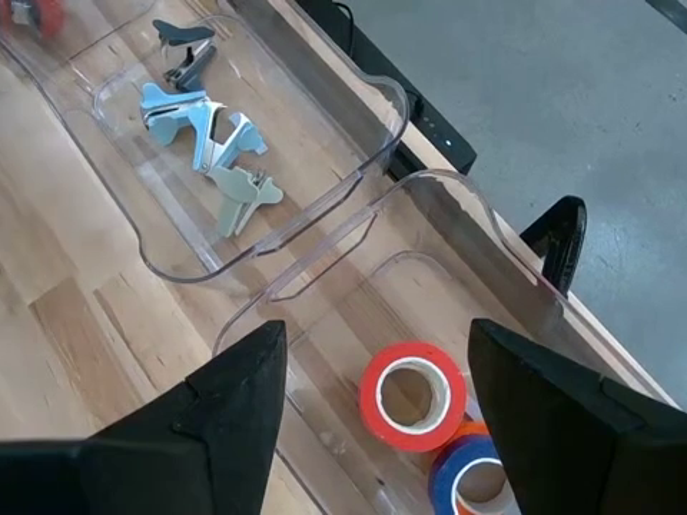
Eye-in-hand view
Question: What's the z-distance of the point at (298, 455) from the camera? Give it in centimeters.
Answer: 30.5 centimeters.

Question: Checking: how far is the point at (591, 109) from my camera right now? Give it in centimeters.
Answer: 131.7 centimeters.

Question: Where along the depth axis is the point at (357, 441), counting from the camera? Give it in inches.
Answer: 12.1 inches.

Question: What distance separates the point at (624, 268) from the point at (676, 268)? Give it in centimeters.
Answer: 13.2 centimeters.

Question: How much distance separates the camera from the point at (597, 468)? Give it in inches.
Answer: 2.4 inches.

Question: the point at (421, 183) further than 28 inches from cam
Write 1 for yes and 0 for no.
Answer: 0

